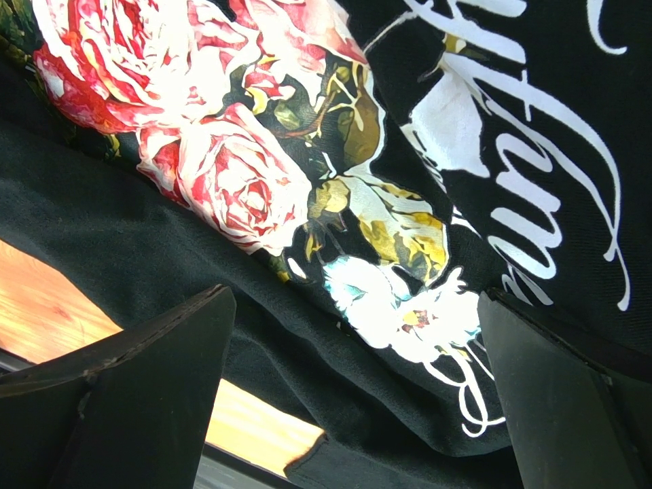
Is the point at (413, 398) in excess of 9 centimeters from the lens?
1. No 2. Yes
2. Yes
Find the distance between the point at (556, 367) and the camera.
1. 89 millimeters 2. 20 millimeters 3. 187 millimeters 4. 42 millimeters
1. 89 millimeters
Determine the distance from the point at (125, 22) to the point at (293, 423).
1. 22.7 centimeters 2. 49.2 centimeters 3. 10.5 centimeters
1. 22.7 centimeters
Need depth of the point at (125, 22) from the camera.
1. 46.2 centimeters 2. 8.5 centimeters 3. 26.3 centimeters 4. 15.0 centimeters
4. 15.0 centimeters
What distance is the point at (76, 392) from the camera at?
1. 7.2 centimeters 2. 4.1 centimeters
1. 7.2 centimeters
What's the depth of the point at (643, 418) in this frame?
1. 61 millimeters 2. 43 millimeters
1. 61 millimeters
